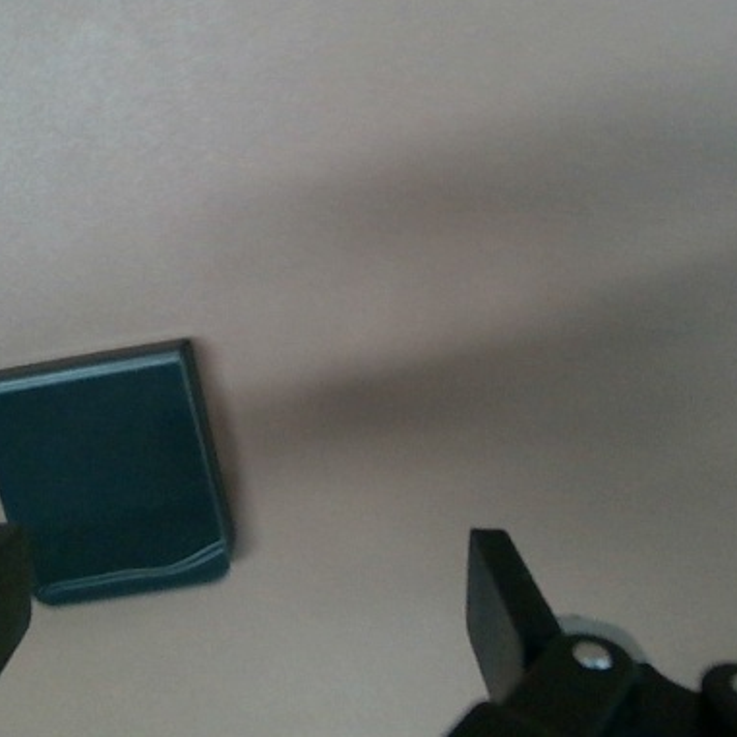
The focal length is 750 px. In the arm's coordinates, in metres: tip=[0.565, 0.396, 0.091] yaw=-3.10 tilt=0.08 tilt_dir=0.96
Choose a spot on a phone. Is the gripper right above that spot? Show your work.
Phone: at (103, 471)
Going straight down, the gripper lands at: (283, 402)
Gap right in the image ≈ -0.059 m
Gap up in the image ≈ -0.018 m
Image right, in the arm's axes = (cos(yaw), sin(yaw)) = (cos(-3.10), sin(-3.10)) = (-0.999, -0.042)
Image up, in the arm's axes = (-sin(yaw), cos(yaw)) = (0.042, -0.999)
Move = gap right × image right + gap up × image up = -0.059 × (-0.999, -0.042) + (-0.018) × (0.042, -0.999) = (0.058, 0.020) m
Goal = tip + move = (0.565, 0.396) + (0.058, 0.020) = (0.623, 0.416) m
Distance to move = √(0.058² + 0.020²) = 0.061 m
Lined up (within 0.02 m)? 0.061 ≥ 0.02, so no
